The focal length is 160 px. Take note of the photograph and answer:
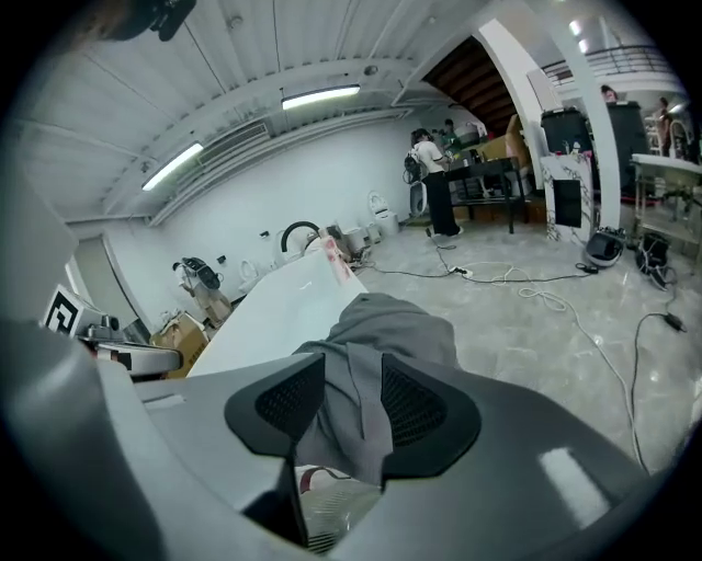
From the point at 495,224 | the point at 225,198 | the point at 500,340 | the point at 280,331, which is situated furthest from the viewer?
the point at 225,198

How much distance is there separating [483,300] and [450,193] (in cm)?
161.1

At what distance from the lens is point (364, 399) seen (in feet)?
0.58

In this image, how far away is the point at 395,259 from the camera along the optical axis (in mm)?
2106

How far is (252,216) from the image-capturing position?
3005 millimetres

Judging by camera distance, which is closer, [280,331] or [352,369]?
[352,369]

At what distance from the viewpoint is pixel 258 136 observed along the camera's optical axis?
2.02 m

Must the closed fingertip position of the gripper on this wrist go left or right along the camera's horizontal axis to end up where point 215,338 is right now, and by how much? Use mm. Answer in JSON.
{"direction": "left", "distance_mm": 630}

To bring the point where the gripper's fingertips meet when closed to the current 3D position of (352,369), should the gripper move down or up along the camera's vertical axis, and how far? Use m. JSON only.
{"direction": "down", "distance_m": 0.071}

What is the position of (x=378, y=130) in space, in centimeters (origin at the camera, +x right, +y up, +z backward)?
(61.5, 326.1, -302.2)

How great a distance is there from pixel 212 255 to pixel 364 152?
400.5 cm

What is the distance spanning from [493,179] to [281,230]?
3.79 meters

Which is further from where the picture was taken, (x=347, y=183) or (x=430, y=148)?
(x=347, y=183)

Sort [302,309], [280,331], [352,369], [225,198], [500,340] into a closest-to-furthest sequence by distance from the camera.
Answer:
[352,369], [500,340], [280,331], [302,309], [225,198]

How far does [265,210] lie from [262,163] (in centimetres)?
99.2

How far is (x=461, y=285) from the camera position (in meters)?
1.13

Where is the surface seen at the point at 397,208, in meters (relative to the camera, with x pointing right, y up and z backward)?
(1.057, 1.536, -3.601)

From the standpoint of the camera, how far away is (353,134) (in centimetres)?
295.6

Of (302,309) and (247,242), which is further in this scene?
(247,242)

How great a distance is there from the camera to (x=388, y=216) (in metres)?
3.16

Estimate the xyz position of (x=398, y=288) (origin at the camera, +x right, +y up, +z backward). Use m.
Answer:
(0.427, -0.122, -1.472)

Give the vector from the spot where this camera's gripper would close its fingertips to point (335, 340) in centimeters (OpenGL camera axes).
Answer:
(-2.0, -5.4, -15.5)

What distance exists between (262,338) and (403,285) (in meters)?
1.22

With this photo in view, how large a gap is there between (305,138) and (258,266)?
281.0cm

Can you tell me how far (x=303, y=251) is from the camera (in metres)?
3.33

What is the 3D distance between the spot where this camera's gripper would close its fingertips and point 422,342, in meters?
0.17

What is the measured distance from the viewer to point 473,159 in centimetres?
178.1
